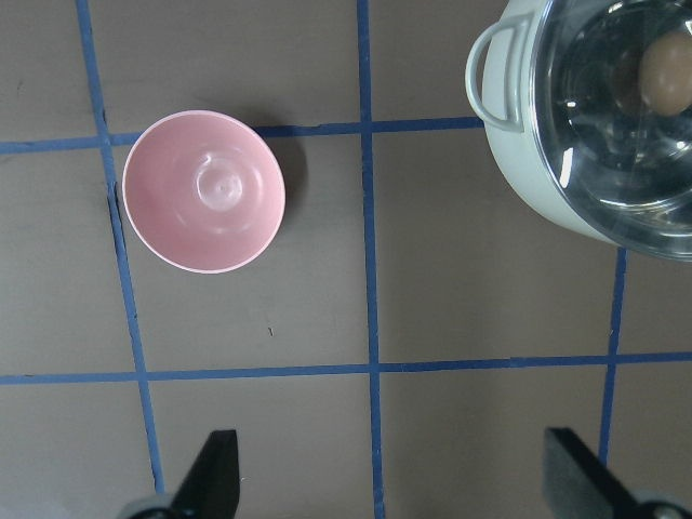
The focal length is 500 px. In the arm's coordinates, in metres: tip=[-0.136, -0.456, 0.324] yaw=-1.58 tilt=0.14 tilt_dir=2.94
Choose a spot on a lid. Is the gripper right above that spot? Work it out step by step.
Lid: at (611, 64)
Spot straight below the gripper: (370, 239)
Offset right in the image ≈ 0.183 m
Offset up in the image ≈ 0.149 m
Image right, in the arm's axes = (cos(yaw), sin(yaw)) = (cos(-1.58), sin(-1.58)) = (-0.009, -1.000)
Image up, in the arm's axes = (-sin(yaw), cos(yaw)) = (1.000, -0.009)
Move = offset right * image right + offset up * image up = 0.183 * (-0.009, -1.000) + 0.149 * (1.000, -0.009) = (0.147, -0.184) m
Target = tip + move = (-0.136, -0.456) + (0.147, -0.184) = (0.011, -0.640) m
Length of the move = sqrt(0.147^2 + (-0.184)^2) = 0.236 m
Lined up (within 0.02 m)? 0.236 >= 0.02, so no
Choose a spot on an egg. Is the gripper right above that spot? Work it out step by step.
Egg: at (666, 60)
Spot straight below the gripper: (370, 239)
Offset right in the image ≈ 0.213 m
Offset up in the image ≈ 0.148 m
Image right, in the arm's axes = (cos(yaw), sin(yaw)) = (cos(-1.58), sin(-1.58)) = (-0.009, -1.000)
Image up, in the arm's axes = (-sin(yaw), cos(yaw)) = (1.000, -0.009)
Move = offset right * image right + offset up * image up = 0.213 * (-0.009, -1.000) + 0.148 * (1.000, -0.009) = (0.146, -0.214) m
Target = tip + move = (-0.136, -0.456) + (0.146, -0.214) = (0.010, -0.670) m
Length of the move = sqrt(0.146^2 + (-0.214)^2) = 0.259 m
Lined up (within 0.02 m)? 0.259 >= 0.02, so no
